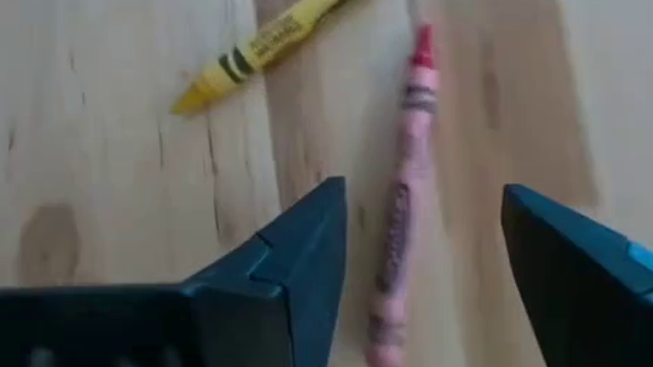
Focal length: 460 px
left or right from the fingertips to the yellow crayon at (x=308, y=13):
left
the red crayon at (x=404, y=206) camera range (inches):
5.0
Vertical end effector aim correction toward the red crayon at (x=404, y=206) (wrist cam):
down
